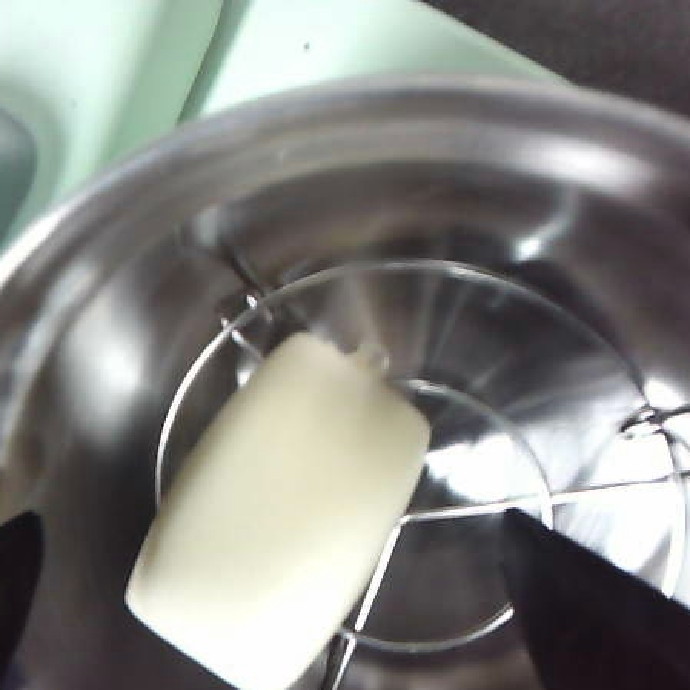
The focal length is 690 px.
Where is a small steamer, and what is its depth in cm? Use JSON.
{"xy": [412, 129], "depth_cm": 10.1}
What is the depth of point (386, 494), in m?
0.117
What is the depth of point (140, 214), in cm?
10.1
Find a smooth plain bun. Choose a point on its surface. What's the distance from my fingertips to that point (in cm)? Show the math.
Where the fingertips would meet: pixel (276, 533), depth ≈ 12.3 cm
Smooth plain bun: pixel (280, 507), depth ≈ 11.2 cm
Forward = object depth - fingertip depth = 11.2 - 12.3 = -1.1 cm
Right of the fingertips ≈ 0.1 cm
Down from the fingertips ≈ -0.7 cm
Distance = √(forward² + right² + down²) = √((-1.1)² + 0.1² + (-0.7)²) = 1.3 cm
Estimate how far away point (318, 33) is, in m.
0.143
